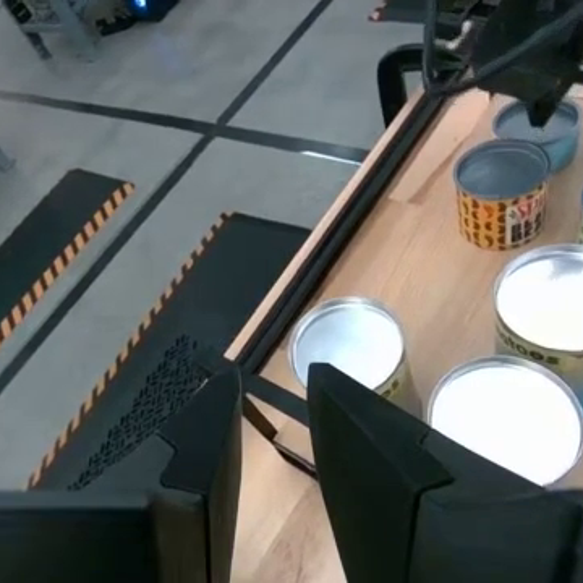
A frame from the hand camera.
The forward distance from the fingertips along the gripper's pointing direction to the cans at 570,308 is 15.7cm.
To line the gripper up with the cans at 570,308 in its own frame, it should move 17.1cm to the right and 4.3cm down.
